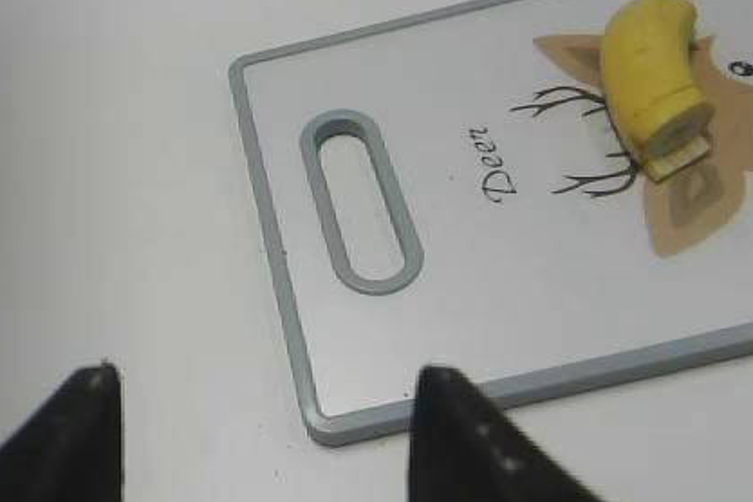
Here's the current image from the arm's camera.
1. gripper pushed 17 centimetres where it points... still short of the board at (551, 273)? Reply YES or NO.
YES.
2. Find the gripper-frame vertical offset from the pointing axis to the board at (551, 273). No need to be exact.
For the arm to point straight at the board at (551, 273), its up/down shift in the gripper's frame is 0.09 metres down.
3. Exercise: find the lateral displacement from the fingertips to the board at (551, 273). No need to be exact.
The lateral shift required before the jaws line up with the board at (551, 273) is 0.12 metres right.
